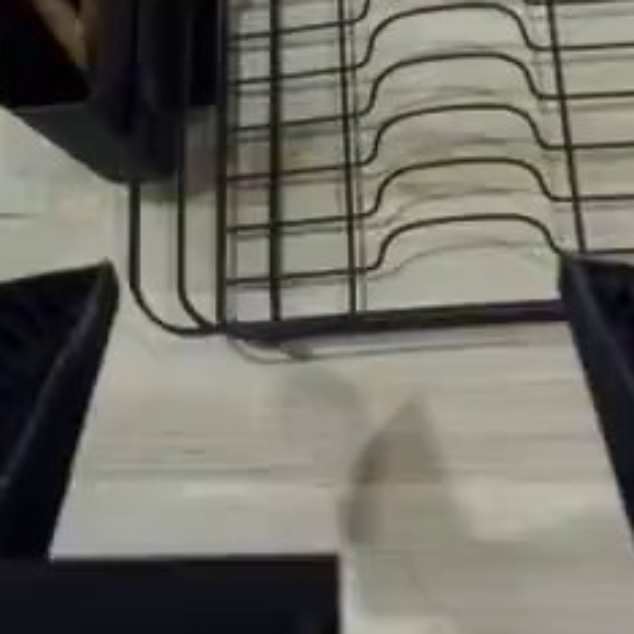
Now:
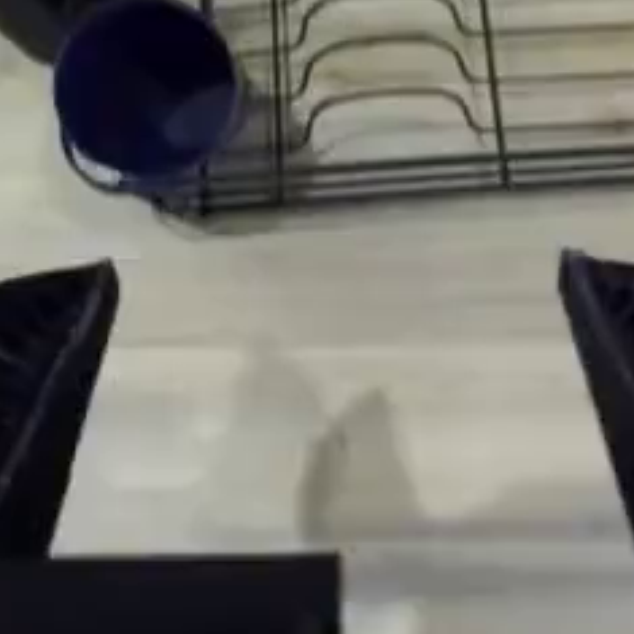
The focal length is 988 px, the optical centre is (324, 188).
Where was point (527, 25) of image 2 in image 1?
[610, 138]
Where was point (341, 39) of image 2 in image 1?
[415, 154]
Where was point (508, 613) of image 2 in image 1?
out of view
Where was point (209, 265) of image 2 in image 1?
[279, 392]
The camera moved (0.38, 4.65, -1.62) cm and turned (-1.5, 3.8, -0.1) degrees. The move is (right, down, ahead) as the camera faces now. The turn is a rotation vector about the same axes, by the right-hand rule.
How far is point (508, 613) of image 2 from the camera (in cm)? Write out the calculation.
Match in image 1: out of view, so can't triangulate
Estimated depth ≈ 42.5 cm
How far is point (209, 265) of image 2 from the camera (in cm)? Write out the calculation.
Match in image 1: (279, 392)
Lens distortion: small
With the camera's turn undone = (279, 392) rotated by (1.5, -3.8, 0.1) degrees = (213, 366)
Disparity in y = 366 − 265 = 101 px
Pixels from centre = 366 − 188 = 178 px
Depth = (focal length × move down − pixels from centre × move ahead) ÷ disparity = (988 × 4.65 − 178 × (-1.62)) ÷ 101 = (4594.2 − (-288.36)) ÷ 101 = 4882.56 ÷ 101 = 48.3 cm
